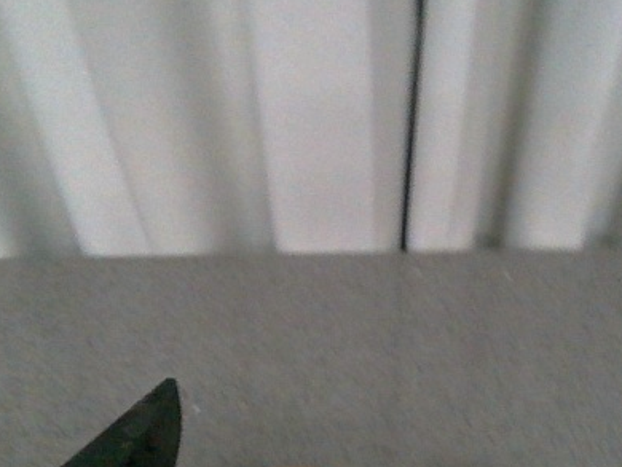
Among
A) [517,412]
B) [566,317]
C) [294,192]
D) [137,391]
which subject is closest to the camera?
[517,412]

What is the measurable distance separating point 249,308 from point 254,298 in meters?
0.013

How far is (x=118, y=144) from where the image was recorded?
1.782 ft

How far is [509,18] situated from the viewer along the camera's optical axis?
49.7 cm

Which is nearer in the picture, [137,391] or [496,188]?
[137,391]

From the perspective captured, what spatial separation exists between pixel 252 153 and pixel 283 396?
0.733 feet

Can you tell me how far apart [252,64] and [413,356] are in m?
0.264

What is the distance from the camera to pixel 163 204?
1.937 ft

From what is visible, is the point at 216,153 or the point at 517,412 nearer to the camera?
the point at 517,412

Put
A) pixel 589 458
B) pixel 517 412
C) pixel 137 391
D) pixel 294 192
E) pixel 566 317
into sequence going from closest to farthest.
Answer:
pixel 589 458 < pixel 517 412 < pixel 137 391 < pixel 566 317 < pixel 294 192

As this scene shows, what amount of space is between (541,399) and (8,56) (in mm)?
492

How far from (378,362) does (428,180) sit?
6.67 inches

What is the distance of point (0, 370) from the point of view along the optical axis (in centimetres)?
51.4

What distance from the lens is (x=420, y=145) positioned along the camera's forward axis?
0.545m

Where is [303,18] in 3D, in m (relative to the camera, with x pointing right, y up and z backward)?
(-0.005, 0.159, -0.474)

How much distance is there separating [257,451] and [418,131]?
0.948ft

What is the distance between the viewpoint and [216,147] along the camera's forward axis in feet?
1.892

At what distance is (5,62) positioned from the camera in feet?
1.734

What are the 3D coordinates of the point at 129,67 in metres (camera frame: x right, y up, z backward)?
(-0.141, 0.129, -0.505)

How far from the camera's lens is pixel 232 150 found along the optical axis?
58.5cm

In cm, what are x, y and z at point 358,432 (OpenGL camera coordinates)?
(3.3, -14.1, -44.4)

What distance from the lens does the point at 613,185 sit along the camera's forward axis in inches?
23.61
